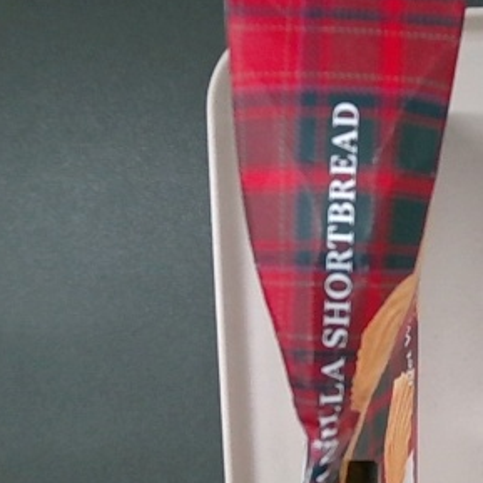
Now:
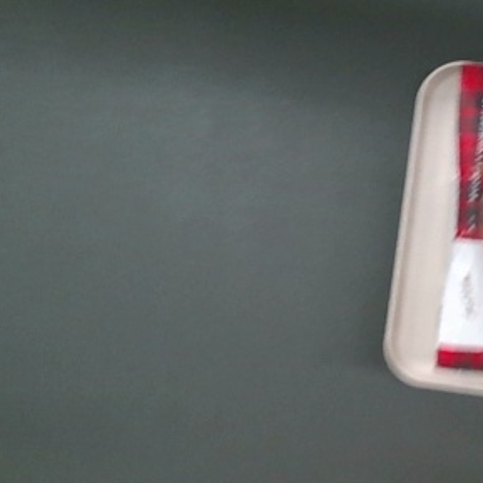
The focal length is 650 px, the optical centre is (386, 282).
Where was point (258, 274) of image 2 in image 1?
out of view
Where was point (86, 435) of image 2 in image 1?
out of view
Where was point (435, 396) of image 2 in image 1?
out of view
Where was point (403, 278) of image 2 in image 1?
[254, 474]
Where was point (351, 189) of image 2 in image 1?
[118, 312]
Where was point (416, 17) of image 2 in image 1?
out of view
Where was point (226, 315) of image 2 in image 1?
out of view
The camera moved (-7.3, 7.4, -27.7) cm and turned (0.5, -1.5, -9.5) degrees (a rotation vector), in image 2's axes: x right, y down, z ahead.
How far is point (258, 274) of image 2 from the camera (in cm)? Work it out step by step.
Match in image 1: out of view, so can't triangulate
Depth: about 54.7 cm
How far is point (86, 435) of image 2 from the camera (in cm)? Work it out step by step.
Match in image 1: out of view, so can't triangulate
Depth: about 56.2 cm
